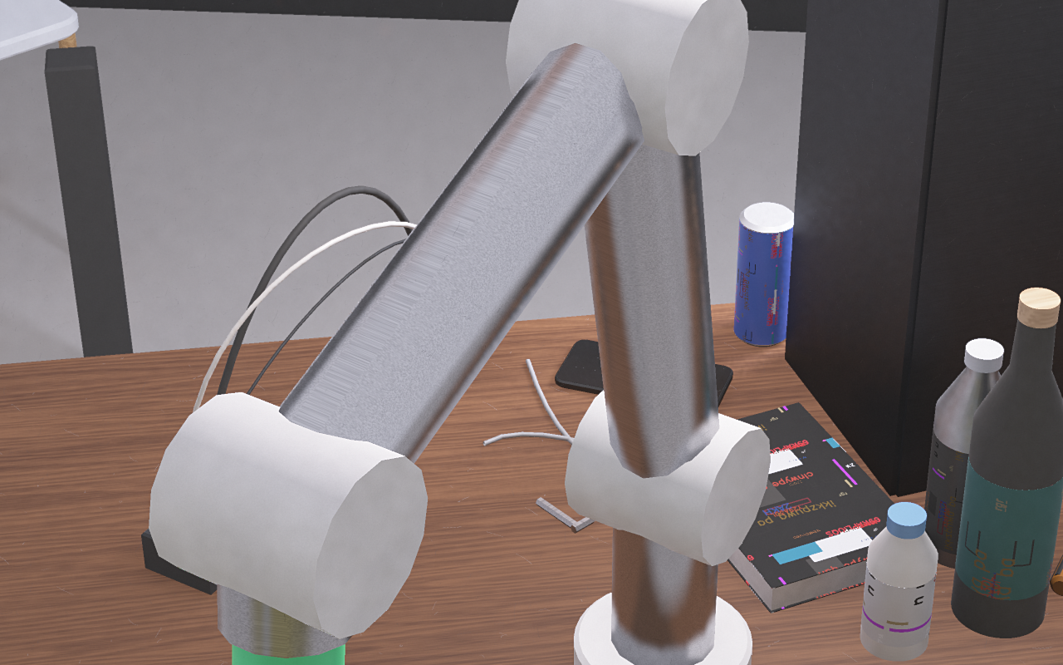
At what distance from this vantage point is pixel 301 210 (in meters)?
4.031

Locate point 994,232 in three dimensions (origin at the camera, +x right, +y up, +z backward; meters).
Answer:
(0.379, 0.082, -1.888)

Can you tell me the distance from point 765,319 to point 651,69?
818 mm

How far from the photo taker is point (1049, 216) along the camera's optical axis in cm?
189.8

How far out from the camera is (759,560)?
1900 mm

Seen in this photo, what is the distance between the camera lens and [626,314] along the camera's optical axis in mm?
1564

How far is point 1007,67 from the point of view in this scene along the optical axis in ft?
5.915

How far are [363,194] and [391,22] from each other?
68.9 cm

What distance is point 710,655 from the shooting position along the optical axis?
70.51 inches

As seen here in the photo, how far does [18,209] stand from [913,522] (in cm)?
258.5

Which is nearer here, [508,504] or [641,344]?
[641,344]

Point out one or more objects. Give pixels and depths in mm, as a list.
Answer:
- bottle [899,586]: 1794 mm
- can [763,273]: 2160 mm

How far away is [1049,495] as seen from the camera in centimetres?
178.4

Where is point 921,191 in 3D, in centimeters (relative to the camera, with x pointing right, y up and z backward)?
(31.2, 11.3, -184.5)

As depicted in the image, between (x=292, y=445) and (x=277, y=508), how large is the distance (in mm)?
41

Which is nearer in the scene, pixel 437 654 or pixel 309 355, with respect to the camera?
pixel 437 654

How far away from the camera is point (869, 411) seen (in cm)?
202.4

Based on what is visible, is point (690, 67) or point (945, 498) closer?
point (690, 67)
